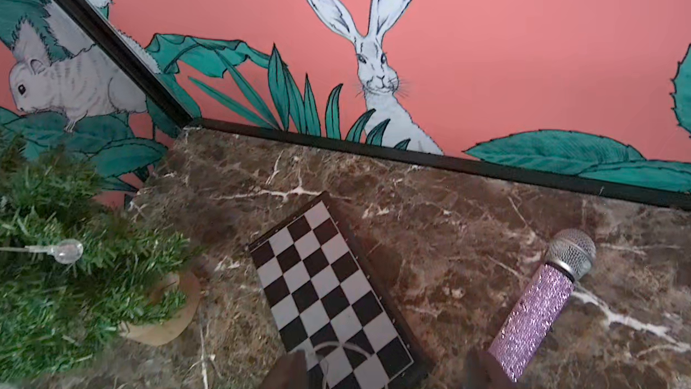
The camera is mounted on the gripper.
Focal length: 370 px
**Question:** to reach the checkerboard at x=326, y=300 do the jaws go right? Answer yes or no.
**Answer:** no

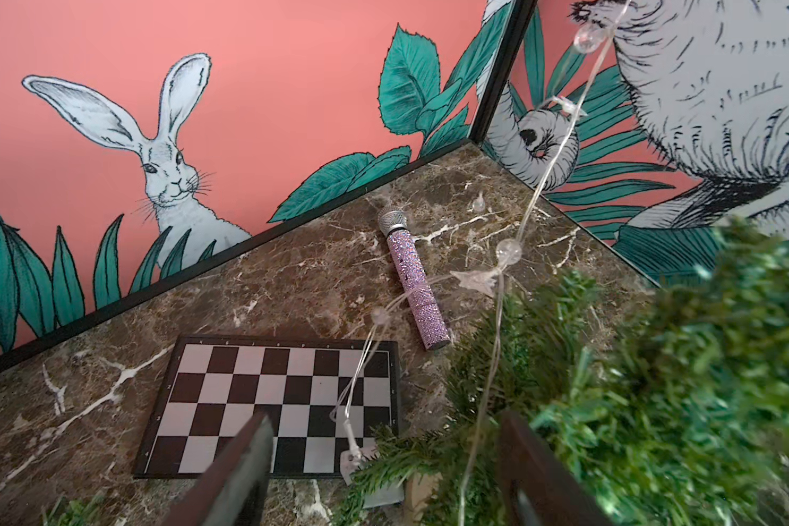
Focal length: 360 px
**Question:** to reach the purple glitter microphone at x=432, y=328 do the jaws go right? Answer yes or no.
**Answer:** yes

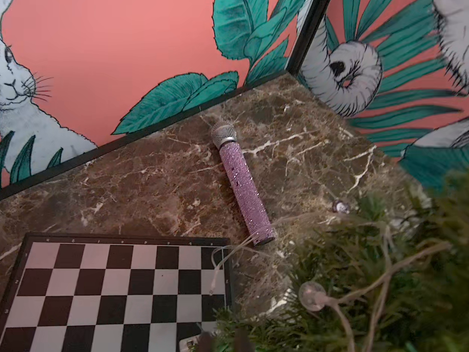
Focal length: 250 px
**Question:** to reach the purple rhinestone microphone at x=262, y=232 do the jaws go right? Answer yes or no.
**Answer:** yes

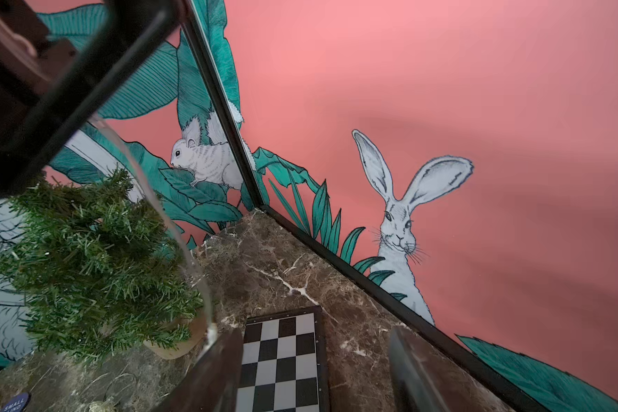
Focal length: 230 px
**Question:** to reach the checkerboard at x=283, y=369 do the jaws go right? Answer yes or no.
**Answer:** no

